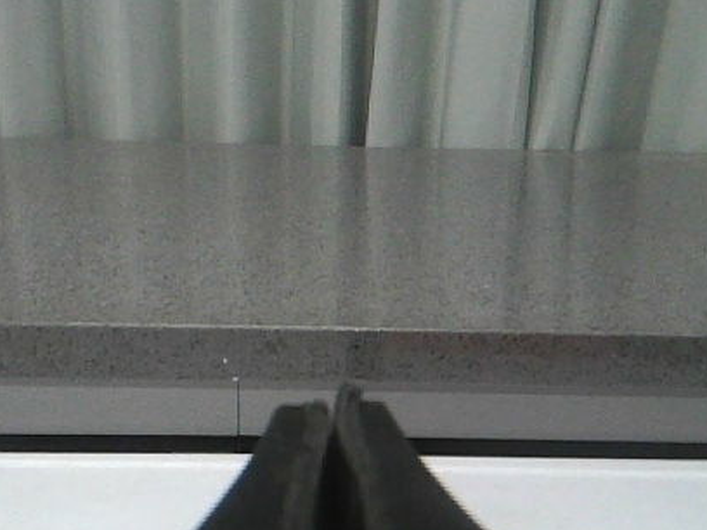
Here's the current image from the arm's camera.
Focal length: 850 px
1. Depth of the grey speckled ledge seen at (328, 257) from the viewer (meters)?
Somewhere near 0.70 meters.
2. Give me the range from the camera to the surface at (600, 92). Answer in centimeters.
That's 113 centimeters.
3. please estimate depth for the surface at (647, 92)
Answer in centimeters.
Depth: 118 centimeters.
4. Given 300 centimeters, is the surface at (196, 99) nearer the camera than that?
yep
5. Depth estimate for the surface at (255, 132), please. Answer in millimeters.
Looks like 1153 millimeters.
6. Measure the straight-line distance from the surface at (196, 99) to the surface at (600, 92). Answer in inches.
Close to 21 inches.
